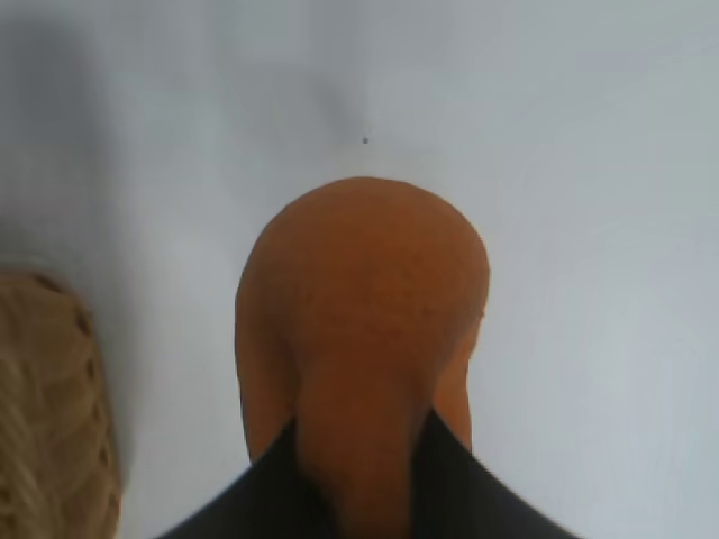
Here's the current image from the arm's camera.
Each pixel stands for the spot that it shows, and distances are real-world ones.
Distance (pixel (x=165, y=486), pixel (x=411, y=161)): 20 centimetres
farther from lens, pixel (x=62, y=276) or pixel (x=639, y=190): pixel (x=62, y=276)
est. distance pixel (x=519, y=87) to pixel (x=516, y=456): 16 centimetres
